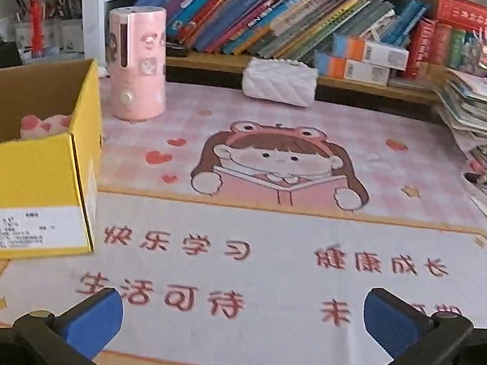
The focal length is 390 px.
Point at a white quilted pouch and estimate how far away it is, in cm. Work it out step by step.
Position in the image: (280, 82)
Opposite edges: (242, 73), (316, 87)
Size in pixels = √((316 - 242)² + (87 - 73)²) = 75 px
Actual size ≈ 12.6 cm
Distance from the camera = focal length × actual size / size in pixels = 390 × 12.6 / 75 = 65.5 cm
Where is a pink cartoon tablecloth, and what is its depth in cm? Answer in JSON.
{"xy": [281, 250], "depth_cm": 35.3}
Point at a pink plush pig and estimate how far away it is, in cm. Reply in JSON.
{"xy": [45, 125], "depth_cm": 36.7}
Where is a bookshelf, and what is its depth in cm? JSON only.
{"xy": [307, 11], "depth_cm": 69.0}
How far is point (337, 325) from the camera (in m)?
0.286
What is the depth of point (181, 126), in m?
0.547
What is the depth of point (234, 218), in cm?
38.7
